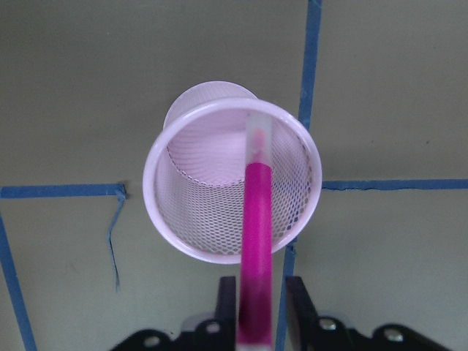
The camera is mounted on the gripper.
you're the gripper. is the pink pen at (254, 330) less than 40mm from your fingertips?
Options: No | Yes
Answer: Yes
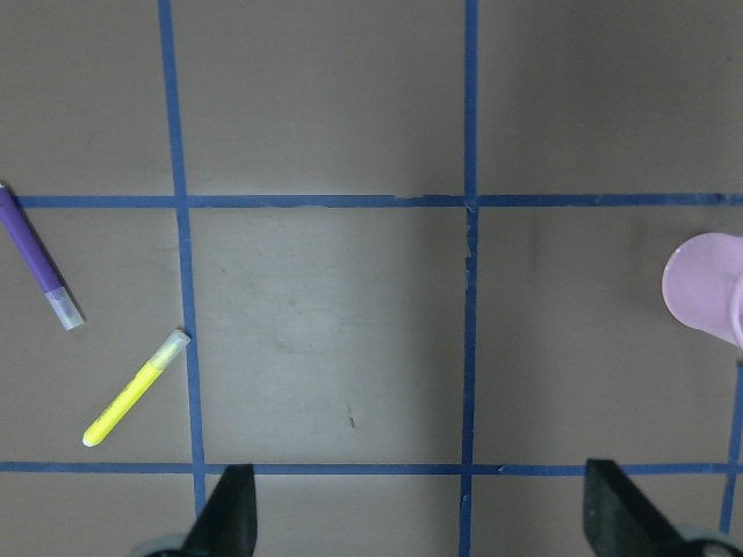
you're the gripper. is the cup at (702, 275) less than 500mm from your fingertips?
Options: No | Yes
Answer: Yes
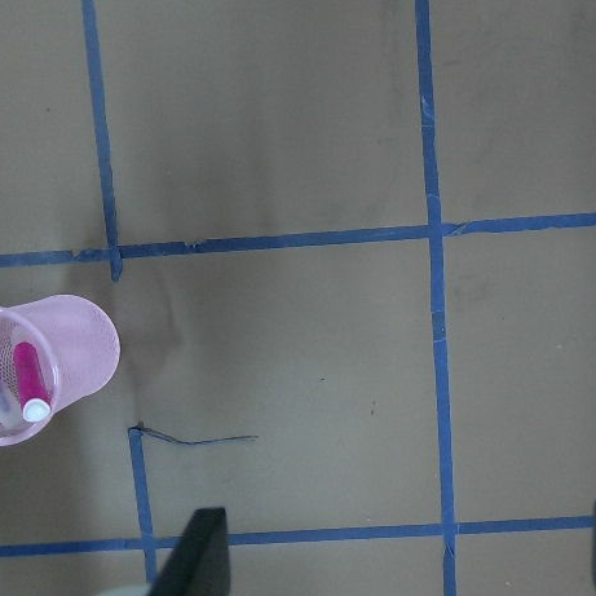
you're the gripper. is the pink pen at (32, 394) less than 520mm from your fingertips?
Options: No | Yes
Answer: Yes
